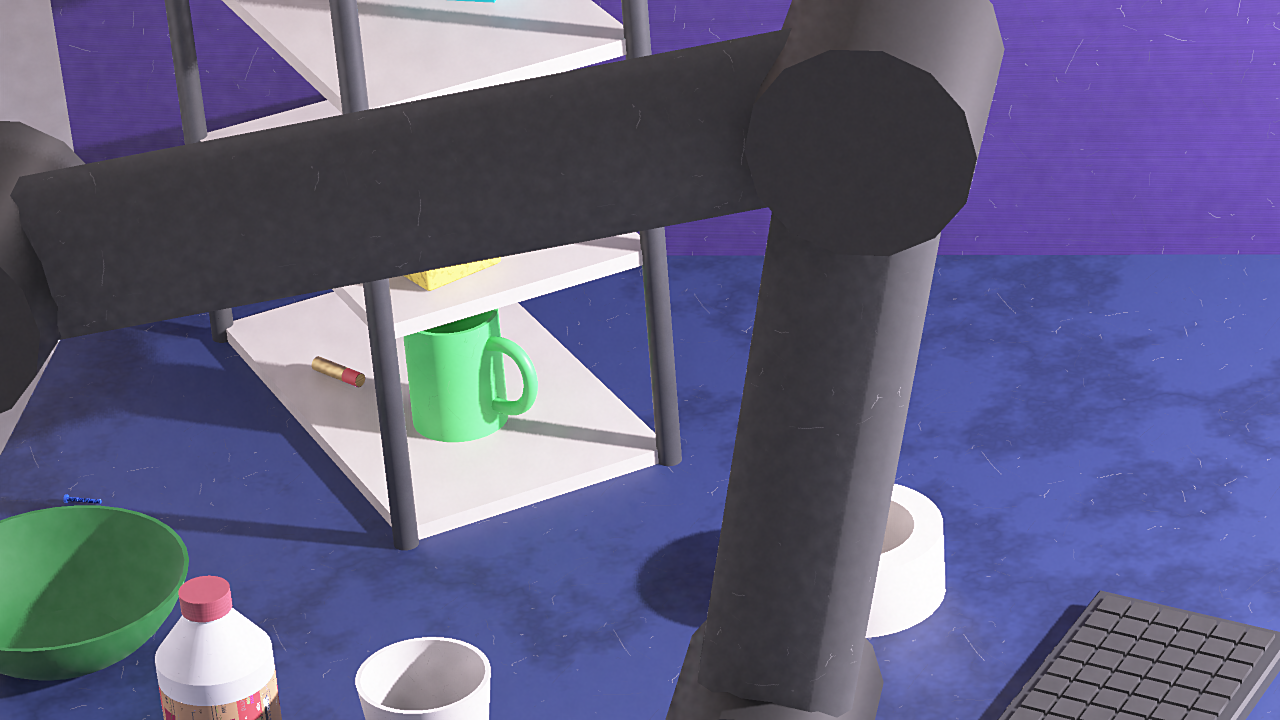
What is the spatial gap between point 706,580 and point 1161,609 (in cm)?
29.6

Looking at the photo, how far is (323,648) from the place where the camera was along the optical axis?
97.59 inches

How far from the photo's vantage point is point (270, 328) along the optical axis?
2831 mm

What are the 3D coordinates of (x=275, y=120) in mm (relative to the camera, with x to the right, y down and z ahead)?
(-260, -171, 2780)

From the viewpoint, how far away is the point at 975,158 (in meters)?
1.76

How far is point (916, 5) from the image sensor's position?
1793mm

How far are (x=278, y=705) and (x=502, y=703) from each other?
0.16m

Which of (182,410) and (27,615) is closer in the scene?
(27,615)

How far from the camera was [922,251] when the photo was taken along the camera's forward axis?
1.83 m

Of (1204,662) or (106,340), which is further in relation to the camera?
(106,340)

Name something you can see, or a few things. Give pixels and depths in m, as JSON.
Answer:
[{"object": "mug", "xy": [464, 379], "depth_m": 2.647}, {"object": "battery", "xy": [338, 371], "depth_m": 2.751}]

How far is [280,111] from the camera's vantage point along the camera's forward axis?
2.90 metres

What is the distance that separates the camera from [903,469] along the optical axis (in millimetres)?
2620

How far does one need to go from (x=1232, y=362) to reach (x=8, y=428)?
184.1cm

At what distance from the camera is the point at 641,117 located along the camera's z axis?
179.6cm

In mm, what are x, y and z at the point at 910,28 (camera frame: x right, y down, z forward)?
(123, -151, 1773)

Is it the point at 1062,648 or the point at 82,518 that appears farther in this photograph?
the point at 82,518

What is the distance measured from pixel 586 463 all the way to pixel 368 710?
0.42m
